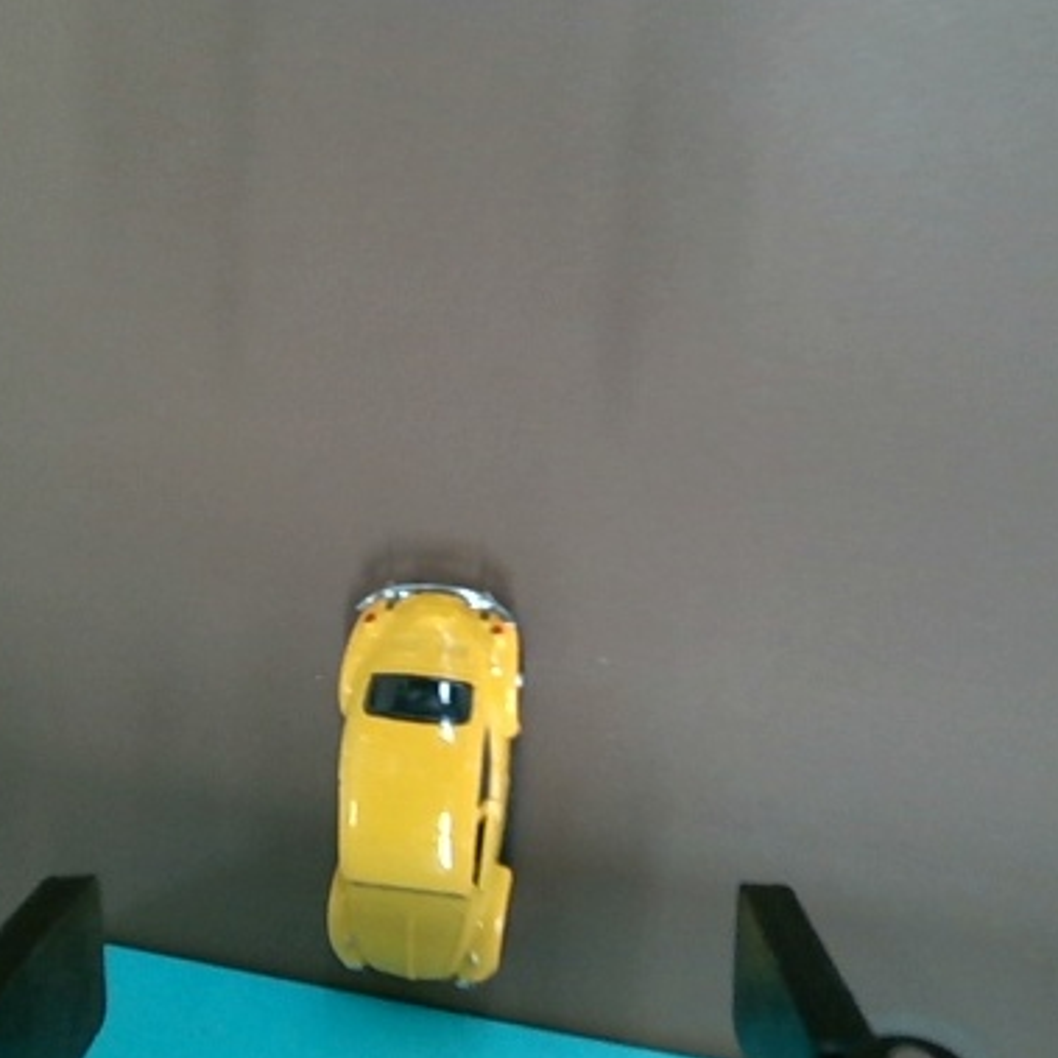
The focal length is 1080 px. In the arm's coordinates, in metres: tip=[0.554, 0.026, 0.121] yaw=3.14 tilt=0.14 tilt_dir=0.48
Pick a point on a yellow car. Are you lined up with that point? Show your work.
Yellow car: pixel (428, 676)
Spot straight below the gripper: (507, 672)
Gap right in the image ≈ -0.018 m
Gap up in the image ≈ 0.002 m
Image right, in the arm's axes = (cos(yaw), sin(yaw)) = (cos(3.14), sin(3.14)) = (-1.000, 0.002)
Image up, in the arm's axes = (-sin(yaw), cos(yaw)) = (-0.002, -1.000)
Move = gap right * image right + gap up * image up = -0.018 * (-1.000, 0.002) + 0.002 * (-0.002, -1.000) = (0.018, -0.002) m
Target = tip + move = (0.554, 0.026) + (0.018, -0.002) = (0.572, 0.024) m
Length of the move = sqrt(0.018^2 + (-0.002)^2) = 0.018 m
Lined up (within 0.02 m)? 0.018 < 0.02, so yes
